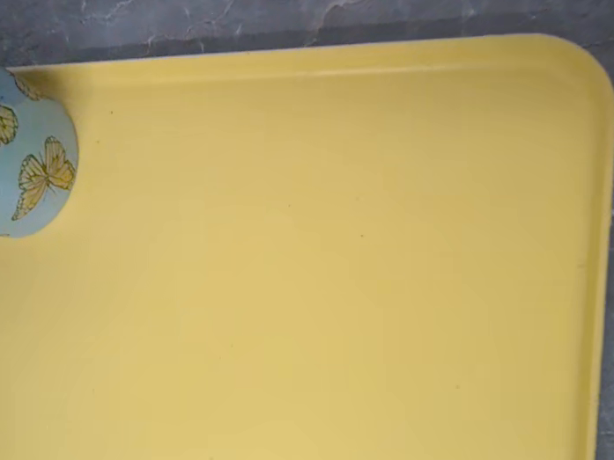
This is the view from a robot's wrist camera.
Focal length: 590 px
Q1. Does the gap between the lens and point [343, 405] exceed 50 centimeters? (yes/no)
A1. no

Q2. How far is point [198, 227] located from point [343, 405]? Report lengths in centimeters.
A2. 10.9 centimeters

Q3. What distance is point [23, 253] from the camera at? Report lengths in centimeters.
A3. 32.6 centimeters

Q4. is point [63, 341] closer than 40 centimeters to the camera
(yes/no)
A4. yes

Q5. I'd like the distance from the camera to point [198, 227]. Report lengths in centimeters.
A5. 29.9 centimeters

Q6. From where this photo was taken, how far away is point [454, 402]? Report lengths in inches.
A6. 10.1 inches

